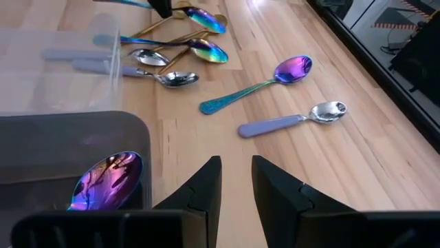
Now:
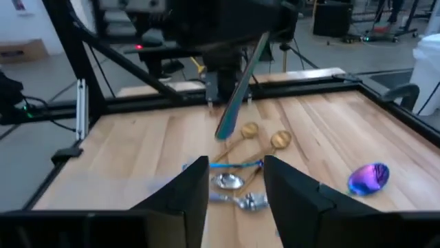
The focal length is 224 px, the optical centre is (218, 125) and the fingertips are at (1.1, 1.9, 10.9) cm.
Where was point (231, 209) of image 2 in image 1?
[151, 86]
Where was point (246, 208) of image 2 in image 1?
[168, 85]
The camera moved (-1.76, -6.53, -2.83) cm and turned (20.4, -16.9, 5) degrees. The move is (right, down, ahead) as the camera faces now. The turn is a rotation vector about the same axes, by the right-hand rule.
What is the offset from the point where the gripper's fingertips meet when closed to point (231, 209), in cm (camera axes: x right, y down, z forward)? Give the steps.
Match in image 1: (151, 86)
Lens distortion: small
With the camera's turn undone = (151, 86) rotated by (-20.4, 16.9, -5) degrees = (220, 170)
Parallax in y = 170 - 209 = -39 px
Pixels from centre = 170 - 125 = 45 px
Depth = (focal length × move down - pixels from centre × move ahead) / parallax = (224 × (-6.53) - 45 × (-2.83)) / (-39) = (-1462.72 - (-127.35)) / (-39) = -1335.37 / (-39) = 34.2 cm
Right of the camera = (x - centre x) × depth / focal length = (231 - 218) × 34.2 / 224 = 2.0 cm
Down from the camera = (y - centre y) × depth / focal length = (209 - 125) × 34.2 / 224 = 12.8 cm
Offset = (right, down, depth) - fingertips = (2.0, 12.8, 34.2) - (1.1, 1.9, 10.9) = (0.9, 10.9, 23.3) cm
Is that point where the fingertips would close? no
